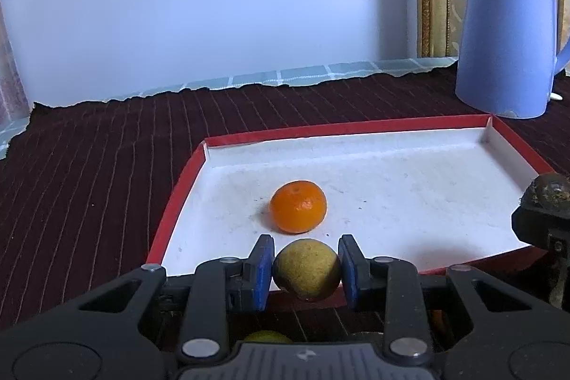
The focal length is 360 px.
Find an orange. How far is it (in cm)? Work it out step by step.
Pixel: (299, 203)
Edges: (272, 215), (325, 198)
Apparent span = √((325 − 272)² + (215 − 198)²) = 56 px
Physical span ≈ 4.3 cm
Depth = focal length × physical span / apparent span = 360 × 4.3 / 56 = 27.6 cm
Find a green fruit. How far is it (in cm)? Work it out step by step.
Pixel: (307, 267)
Edges: (293, 295), (323, 243)
Apparent span = √((323 − 293)² + (295 − 243)²) = 60 px
Physical span ≈ 2.3 cm
Depth = focal length × physical span / apparent span = 360 × 2.3 / 60 = 13.8 cm
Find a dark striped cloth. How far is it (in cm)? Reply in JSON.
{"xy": [68, 212], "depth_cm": 31.1}
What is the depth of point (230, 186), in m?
0.33
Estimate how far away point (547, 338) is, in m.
0.05
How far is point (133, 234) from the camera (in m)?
0.28
